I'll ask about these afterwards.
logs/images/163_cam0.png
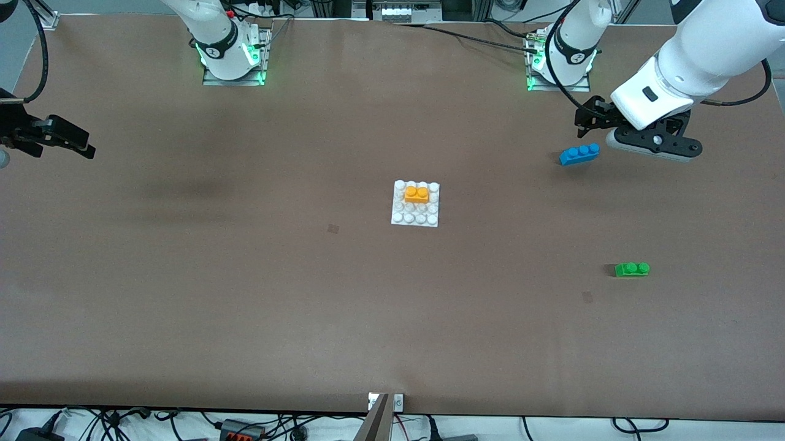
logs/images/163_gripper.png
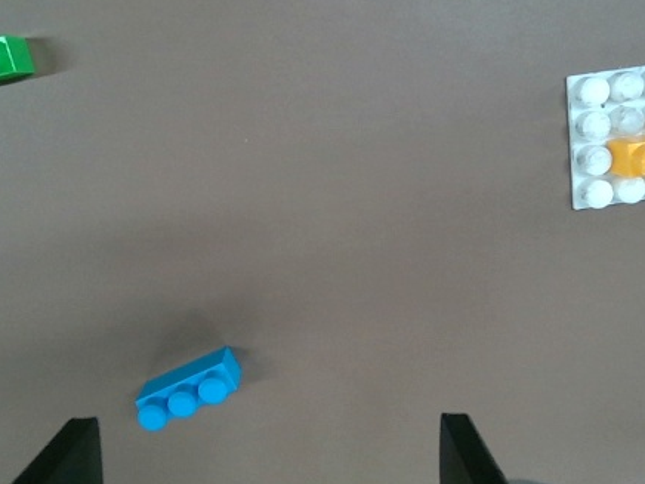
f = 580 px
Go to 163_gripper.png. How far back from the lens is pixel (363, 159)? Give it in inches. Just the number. 21.1
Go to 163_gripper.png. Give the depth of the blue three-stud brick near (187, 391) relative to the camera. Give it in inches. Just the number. 21.2
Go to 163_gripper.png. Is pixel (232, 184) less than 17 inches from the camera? No.
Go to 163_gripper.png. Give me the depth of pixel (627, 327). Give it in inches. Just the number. 23.5
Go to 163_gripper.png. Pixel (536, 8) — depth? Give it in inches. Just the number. 20.0
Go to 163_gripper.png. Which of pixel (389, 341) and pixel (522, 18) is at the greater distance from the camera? pixel (389, 341)
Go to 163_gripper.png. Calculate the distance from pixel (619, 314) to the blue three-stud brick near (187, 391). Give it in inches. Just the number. 17.2
